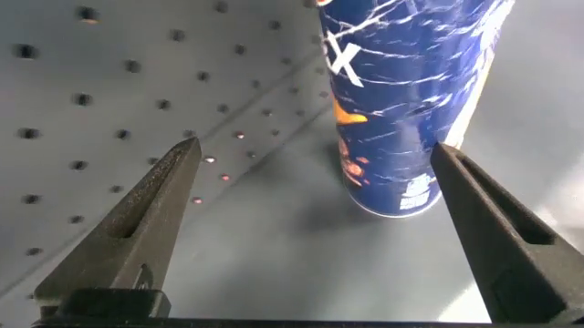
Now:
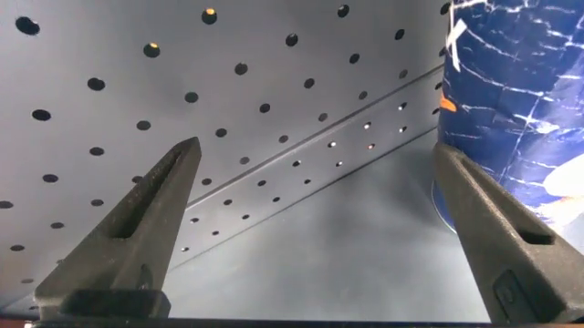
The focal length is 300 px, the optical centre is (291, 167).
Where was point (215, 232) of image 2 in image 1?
hidden
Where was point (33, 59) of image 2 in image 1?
out of view
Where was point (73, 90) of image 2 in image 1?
out of view
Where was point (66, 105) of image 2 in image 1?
out of view
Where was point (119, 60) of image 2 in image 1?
out of view
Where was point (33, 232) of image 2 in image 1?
out of view
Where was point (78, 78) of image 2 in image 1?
out of view
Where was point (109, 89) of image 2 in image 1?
out of view
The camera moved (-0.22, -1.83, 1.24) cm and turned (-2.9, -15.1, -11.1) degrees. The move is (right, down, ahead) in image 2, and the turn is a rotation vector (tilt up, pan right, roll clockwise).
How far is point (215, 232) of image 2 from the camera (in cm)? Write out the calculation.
Same point in image 1: hidden, so can't triangulate
Depth ≈ 20.6 cm
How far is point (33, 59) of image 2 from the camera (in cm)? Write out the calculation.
Same point in image 1: out of view, so can't triangulate
Depth ≈ 9.9 cm
